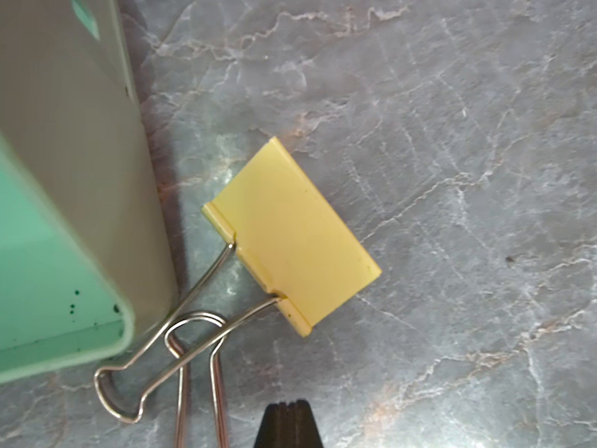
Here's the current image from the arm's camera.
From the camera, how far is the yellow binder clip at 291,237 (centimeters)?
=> 10.4 centimeters
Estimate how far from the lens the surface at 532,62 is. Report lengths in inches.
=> 5.3 inches
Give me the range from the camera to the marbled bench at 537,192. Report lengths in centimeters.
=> 13.4 centimeters
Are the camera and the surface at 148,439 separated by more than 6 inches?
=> nope
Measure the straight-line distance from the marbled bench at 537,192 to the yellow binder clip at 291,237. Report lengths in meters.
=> 0.101 meters
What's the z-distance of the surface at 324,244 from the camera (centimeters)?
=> 10.3 centimeters
